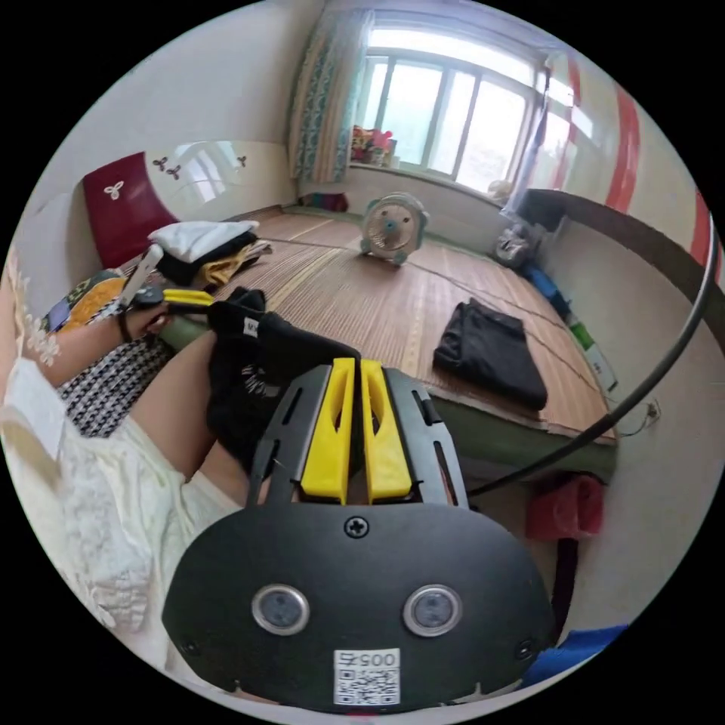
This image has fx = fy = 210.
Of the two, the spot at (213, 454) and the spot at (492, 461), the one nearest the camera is the spot at (213, 454).
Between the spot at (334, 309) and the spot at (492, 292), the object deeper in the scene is the spot at (492, 292).
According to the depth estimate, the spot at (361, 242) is 109.9 cm from the camera.
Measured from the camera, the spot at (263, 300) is 61.1 cm away.
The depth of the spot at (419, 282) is 99.0 cm.
